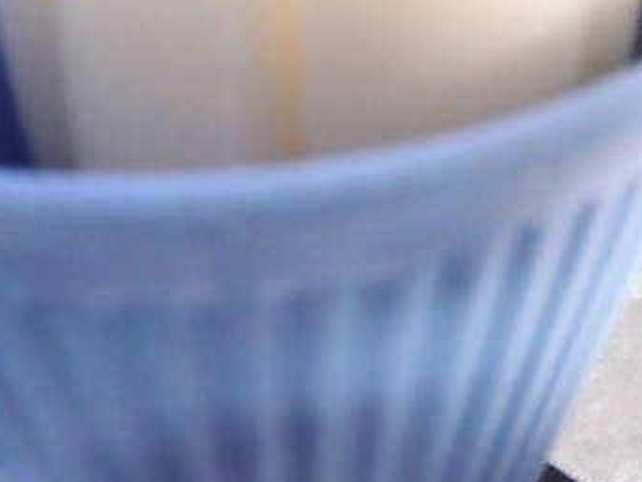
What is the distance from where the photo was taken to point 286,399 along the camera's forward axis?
0.07m

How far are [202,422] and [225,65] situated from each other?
0.05 meters

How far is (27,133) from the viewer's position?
0.11 m

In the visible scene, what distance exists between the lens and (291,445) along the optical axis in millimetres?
69

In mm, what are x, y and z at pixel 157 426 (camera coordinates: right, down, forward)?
(-13, 15, 66)

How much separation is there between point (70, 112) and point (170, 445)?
56 mm

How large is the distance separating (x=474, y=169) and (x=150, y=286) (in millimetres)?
25

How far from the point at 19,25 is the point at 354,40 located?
0.04 metres

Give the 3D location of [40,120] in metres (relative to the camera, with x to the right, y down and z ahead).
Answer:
(-0.036, -0.016, 0.109)

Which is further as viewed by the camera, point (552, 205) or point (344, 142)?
point (344, 142)

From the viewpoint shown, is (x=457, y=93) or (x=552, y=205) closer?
(x=552, y=205)

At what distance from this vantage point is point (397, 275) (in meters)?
0.06

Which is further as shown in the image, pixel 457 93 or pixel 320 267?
pixel 457 93

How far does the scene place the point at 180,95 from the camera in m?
0.10

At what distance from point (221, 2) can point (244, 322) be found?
0.05 meters

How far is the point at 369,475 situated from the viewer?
0.07 m

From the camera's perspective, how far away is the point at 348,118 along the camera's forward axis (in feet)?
0.34

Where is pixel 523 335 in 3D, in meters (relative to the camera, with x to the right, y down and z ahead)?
(0.017, 0.008, 0.073)

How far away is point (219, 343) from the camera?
62 mm

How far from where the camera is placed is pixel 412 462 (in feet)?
0.24

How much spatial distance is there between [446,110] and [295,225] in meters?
0.05
